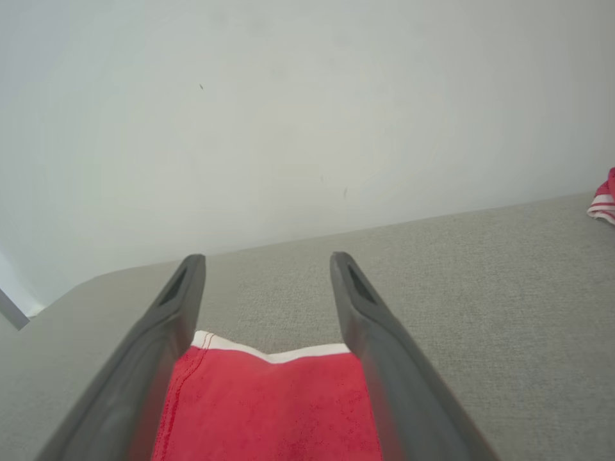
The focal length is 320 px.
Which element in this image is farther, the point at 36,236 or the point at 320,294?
the point at 36,236

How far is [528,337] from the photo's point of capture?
0.213 meters

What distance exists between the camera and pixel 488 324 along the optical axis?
0.231 metres

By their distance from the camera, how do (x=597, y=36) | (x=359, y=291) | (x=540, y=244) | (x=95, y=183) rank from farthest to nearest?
(x=95, y=183) → (x=597, y=36) → (x=540, y=244) → (x=359, y=291)

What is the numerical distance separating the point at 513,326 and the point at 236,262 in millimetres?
352

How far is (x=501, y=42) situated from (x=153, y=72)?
542mm

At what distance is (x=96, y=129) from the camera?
63.7 cm

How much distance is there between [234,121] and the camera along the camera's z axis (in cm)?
56.2

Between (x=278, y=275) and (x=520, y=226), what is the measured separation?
10.37 inches

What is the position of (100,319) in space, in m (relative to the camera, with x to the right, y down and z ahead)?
(-0.319, 0.137, 0.448)

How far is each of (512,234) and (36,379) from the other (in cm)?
58.2

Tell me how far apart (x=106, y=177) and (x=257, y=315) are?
1.929 ft

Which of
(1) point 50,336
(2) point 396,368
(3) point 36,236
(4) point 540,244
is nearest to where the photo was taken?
(2) point 396,368

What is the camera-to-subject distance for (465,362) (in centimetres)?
20.9

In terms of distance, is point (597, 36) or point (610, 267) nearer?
point (610, 267)

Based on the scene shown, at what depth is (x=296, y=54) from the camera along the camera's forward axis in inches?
19.50

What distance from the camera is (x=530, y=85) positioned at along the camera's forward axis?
45.2cm

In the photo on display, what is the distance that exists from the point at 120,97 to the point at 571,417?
0.752 meters

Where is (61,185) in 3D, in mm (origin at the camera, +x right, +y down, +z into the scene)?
(-614, -116, 736)

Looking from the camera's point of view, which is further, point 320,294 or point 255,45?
point 255,45

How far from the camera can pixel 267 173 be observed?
59.3cm

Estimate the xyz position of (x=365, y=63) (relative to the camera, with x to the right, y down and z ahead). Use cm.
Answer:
(8.4, -24.3, 48.2)

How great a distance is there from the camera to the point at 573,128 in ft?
1.517
